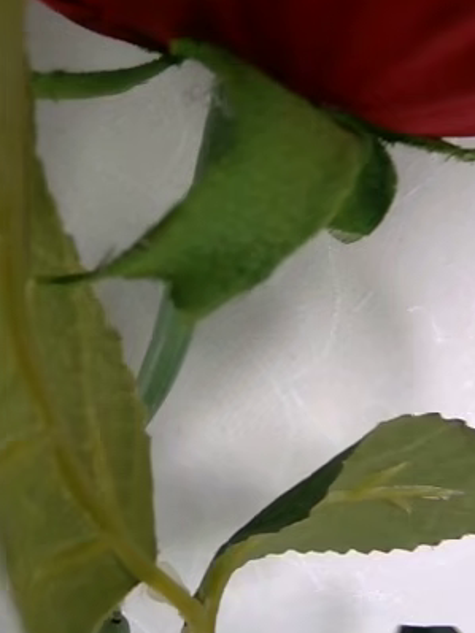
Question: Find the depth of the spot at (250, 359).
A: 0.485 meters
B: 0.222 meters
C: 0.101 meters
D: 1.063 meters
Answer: C

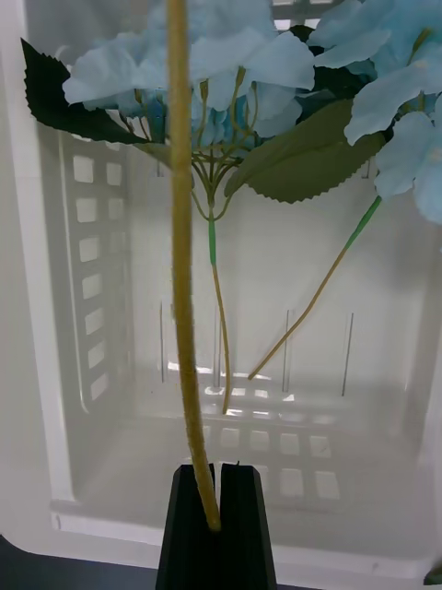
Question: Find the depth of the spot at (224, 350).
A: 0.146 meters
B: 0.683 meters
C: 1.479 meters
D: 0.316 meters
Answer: D

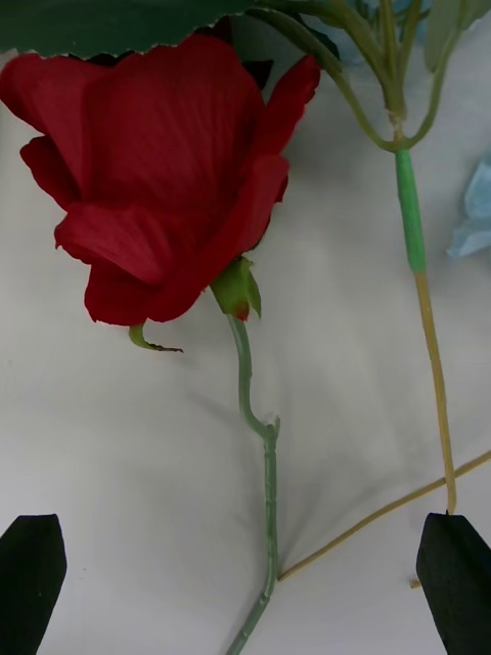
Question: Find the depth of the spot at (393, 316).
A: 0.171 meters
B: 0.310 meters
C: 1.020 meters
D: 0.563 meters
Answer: A

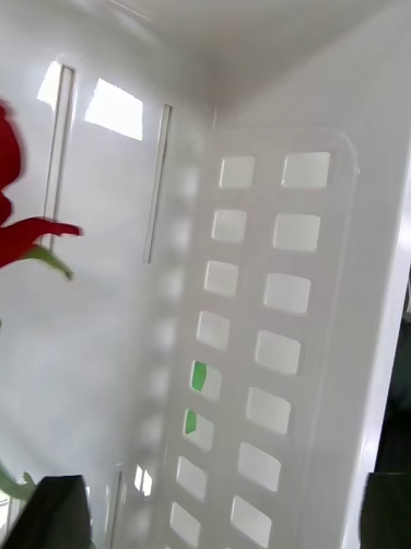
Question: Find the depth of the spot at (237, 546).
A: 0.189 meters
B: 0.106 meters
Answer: A

